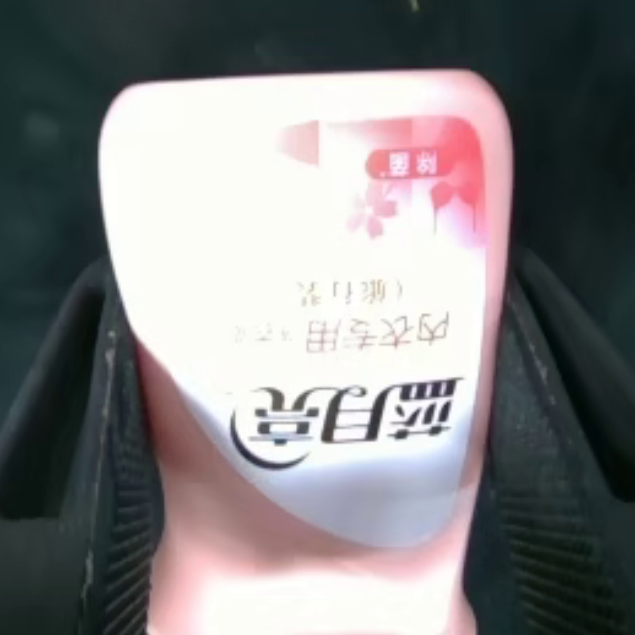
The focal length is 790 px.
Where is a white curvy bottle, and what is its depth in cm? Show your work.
Pixel: (307, 190)
Edges: (147, 403), (488, 391)
Size in the image = √((488 - 147)² + (403 - 391)²) = 341 px
True size ≈ 4.3 cm
Depth = focal length · true size / size in the image = 790 · 4.3 / 341 = 10.0 cm
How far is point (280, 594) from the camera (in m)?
0.108
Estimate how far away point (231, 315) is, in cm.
9.5
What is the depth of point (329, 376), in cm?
9.6
